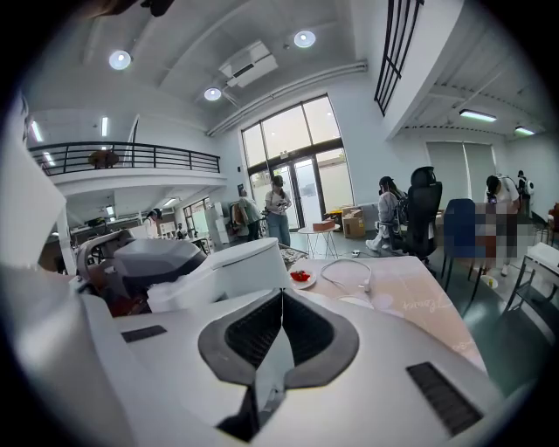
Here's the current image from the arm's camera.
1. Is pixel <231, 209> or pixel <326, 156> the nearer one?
Pixel <326, 156>.
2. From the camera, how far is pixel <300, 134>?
3.9 m.
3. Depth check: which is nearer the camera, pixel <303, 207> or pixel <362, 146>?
Pixel <362, 146>.
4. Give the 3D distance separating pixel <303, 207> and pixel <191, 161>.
4.3 m.
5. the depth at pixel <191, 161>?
4.0 m.
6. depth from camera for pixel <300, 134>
3.9 m.
